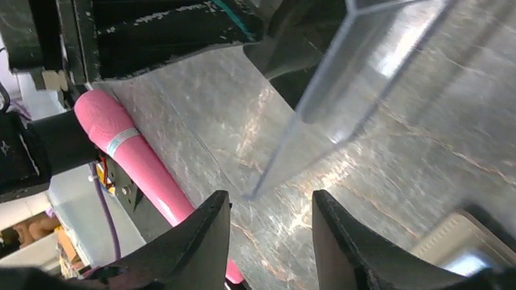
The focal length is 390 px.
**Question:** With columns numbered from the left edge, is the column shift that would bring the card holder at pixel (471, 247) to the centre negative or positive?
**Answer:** Negative

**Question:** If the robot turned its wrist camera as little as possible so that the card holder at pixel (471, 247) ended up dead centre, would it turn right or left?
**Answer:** Right

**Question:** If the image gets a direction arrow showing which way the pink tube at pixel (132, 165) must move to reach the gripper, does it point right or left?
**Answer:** Right

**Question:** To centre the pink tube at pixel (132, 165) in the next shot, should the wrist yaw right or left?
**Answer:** Left

